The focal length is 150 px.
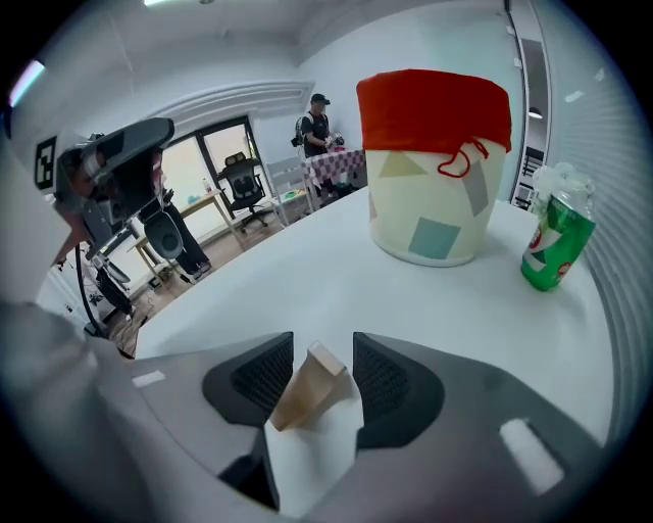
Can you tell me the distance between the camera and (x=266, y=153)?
240.7 cm

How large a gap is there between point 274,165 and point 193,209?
114.2cm

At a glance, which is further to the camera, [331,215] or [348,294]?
[331,215]

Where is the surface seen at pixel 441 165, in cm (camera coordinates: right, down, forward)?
(9.9, -7.8, 10.0)

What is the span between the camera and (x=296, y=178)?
151.3 centimetres

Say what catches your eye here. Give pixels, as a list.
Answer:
- wooden block [304,393]

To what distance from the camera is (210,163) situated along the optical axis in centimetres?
200.6

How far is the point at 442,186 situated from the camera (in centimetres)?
11.0

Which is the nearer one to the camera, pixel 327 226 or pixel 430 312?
pixel 430 312

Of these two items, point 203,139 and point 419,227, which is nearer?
point 419,227

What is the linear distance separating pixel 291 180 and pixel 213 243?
180.4 cm

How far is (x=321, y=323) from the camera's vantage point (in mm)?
151

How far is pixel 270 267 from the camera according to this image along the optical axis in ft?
0.780

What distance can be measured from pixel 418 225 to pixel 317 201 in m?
1.940

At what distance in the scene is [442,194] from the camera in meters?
0.115

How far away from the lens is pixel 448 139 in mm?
83

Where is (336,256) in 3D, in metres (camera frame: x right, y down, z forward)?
(0.017, -0.001, 0.226)

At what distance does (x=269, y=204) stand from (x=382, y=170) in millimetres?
2921
